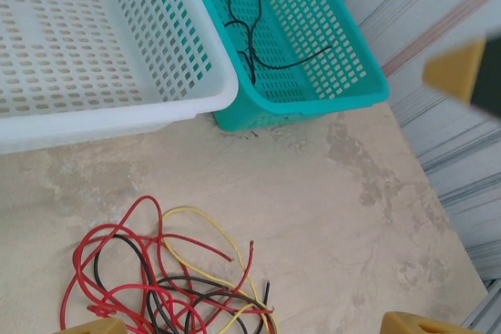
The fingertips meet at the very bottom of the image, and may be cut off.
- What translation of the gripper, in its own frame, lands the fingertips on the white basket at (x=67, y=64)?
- Move the gripper 186 mm left, 40 mm up and 311 mm forward.
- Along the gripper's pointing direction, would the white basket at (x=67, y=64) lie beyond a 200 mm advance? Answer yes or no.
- yes
